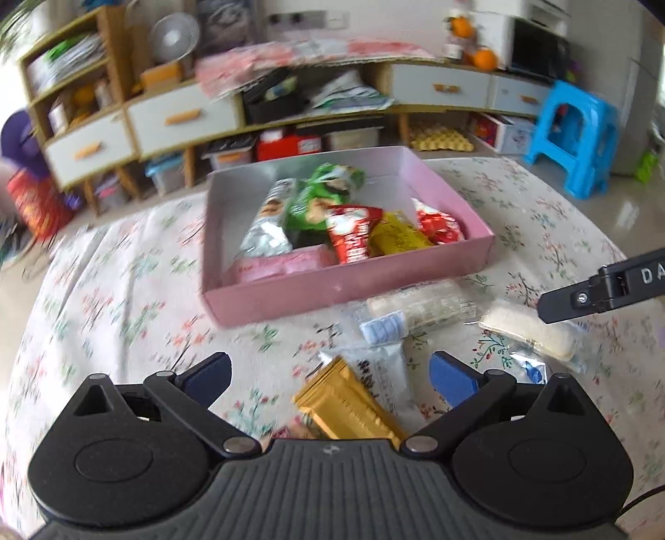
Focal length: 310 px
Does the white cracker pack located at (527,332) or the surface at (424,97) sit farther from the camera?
surface at (424,97)

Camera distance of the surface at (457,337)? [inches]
9.0

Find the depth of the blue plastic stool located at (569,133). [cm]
107.2

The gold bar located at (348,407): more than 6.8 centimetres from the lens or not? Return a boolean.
True

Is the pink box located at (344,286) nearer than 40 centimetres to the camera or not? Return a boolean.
True

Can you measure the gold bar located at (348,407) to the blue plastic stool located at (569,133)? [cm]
171.5

